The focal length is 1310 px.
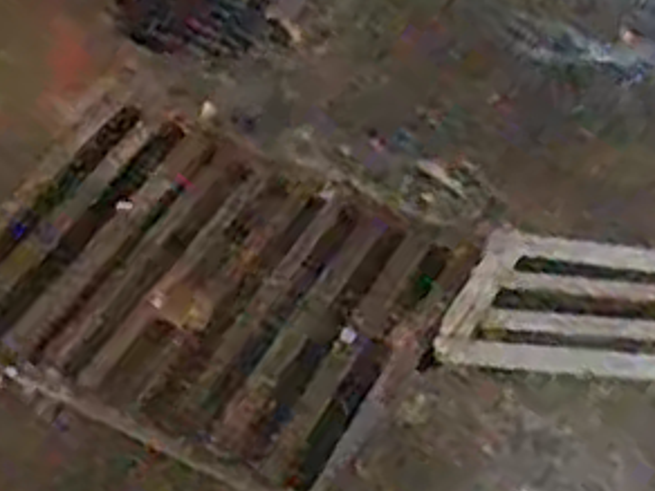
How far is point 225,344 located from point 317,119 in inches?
21.01

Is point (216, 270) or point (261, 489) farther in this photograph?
point (216, 270)

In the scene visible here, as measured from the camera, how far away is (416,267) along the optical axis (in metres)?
2.038

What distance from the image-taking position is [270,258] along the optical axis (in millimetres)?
2036

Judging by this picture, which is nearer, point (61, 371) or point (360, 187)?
point (61, 371)

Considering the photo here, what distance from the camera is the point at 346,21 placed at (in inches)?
103.24

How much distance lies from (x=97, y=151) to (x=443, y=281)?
601mm

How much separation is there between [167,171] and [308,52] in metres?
0.510

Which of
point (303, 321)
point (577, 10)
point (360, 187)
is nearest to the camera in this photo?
point (303, 321)

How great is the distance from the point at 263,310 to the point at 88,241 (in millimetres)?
290

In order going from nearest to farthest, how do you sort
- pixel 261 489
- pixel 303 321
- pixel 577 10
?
pixel 261 489, pixel 303 321, pixel 577 10

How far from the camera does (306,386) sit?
1.860 meters

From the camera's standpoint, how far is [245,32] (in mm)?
2457

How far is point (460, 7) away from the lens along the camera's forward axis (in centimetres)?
270.5

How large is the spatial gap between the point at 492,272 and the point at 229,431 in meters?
0.492

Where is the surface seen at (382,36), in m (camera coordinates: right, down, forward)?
(0.110, -0.418, 2.639)

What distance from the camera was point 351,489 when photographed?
1723 mm

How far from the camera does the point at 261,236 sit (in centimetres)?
207.0

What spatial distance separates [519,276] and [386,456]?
15.38 inches

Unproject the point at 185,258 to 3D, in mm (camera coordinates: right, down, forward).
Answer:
(-216, 21, 1992)

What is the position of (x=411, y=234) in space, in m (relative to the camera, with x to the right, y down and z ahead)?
(0.133, -0.018, 2.078)

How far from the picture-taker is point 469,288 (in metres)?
1.986

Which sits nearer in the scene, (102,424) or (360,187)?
(102,424)
